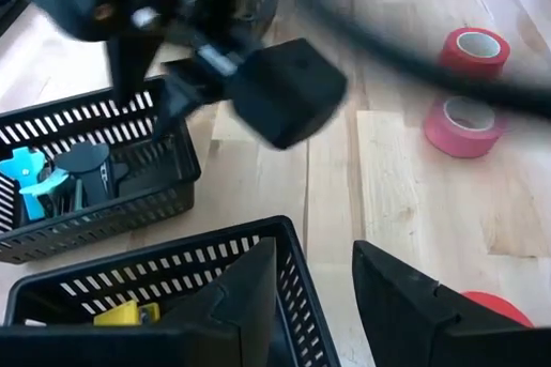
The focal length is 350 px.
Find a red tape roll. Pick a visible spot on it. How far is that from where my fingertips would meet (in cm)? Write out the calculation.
Where the fingertips would meet: at (315, 255), depth ≈ 11.0 cm
Red tape roll: at (476, 50), depth ≈ 35.1 cm
Forward = object depth − fingertip depth = 35.1 − 11.0 = 24.1 cm
Right of the fingertips ≈ 18.7 cm
Down from the fingertips ≈ -16.6 cm
Distance = √(forward² + right² + down²) = √(24.1² + 18.7² + (-16.6)²) = 34.7 cm
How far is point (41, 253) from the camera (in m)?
0.24
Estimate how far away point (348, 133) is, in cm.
31.5
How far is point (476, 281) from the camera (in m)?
0.24
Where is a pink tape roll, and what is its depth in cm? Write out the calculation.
Location: (464, 126)
Opposite edges: (429, 112), (494, 142)
Apparent size = √((494 − 429)² + (142 − 112)²) = 72 px
Physical size ≈ 5.8 cm
Depth = focal length × physical size ÷ apparent size = 350 × 5.8 ÷ 72 = 28.2 cm
